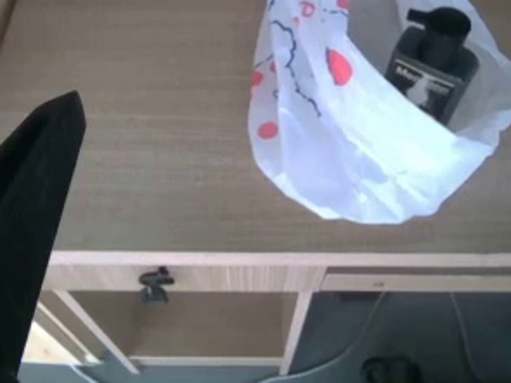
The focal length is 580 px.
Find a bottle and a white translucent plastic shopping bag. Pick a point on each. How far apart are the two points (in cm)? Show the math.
Bottle: pixel (432, 66), depth ≈ 44.1 cm
White translucent plastic shopping bag: pixel (359, 156), depth ≈ 43.6 cm
Gap across the image ≈ 8.9 cm
Depth gap = 44.1 - 43.6 = 0.5 cm
Total distance = √(gap across the image² + depth gap²) = √(8.9² + 0.5²) = 8.9 cm
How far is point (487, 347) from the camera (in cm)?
111.6
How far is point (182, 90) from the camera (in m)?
0.554
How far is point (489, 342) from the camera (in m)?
1.121
